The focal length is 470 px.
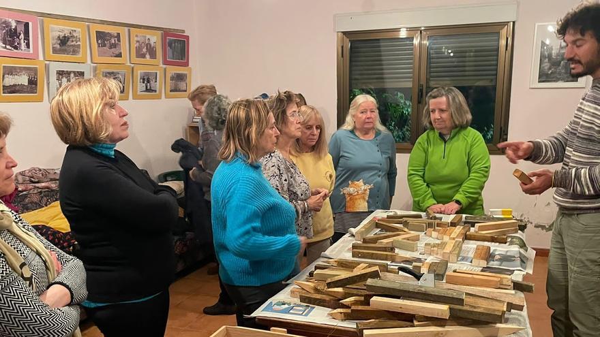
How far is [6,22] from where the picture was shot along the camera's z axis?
3277mm

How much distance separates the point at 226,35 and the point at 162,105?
1110 mm

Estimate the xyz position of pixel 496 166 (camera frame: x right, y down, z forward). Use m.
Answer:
(1.92, -0.02, 4.59)

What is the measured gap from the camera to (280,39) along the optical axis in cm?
509

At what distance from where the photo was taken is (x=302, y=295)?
5.30 feet

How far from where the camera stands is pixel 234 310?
11.4ft

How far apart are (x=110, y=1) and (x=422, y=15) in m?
2.92

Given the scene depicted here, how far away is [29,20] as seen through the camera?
11.3 ft

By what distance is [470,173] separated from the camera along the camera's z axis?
9.70 feet

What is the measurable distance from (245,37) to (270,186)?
144 inches

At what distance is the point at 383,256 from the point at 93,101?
127cm

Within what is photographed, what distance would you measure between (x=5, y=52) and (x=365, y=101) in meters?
2.54

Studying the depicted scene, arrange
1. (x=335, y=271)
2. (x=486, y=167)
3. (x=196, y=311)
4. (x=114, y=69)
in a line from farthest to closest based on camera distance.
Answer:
(x=114, y=69)
(x=196, y=311)
(x=486, y=167)
(x=335, y=271)

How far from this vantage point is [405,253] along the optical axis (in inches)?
81.4

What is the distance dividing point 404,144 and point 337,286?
11.4 feet

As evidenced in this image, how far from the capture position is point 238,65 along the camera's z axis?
17.4 ft

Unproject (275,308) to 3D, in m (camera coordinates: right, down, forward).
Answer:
(-0.08, 0.47, 1.58)

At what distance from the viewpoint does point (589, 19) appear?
192 centimetres

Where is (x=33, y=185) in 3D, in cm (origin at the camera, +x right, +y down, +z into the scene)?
(-192, 12, 337)

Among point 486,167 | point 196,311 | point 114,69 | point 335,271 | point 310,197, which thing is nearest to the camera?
point 335,271

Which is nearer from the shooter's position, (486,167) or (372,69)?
(486,167)

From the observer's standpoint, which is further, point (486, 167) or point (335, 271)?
point (486, 167)

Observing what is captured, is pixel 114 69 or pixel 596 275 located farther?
pixel 114 69
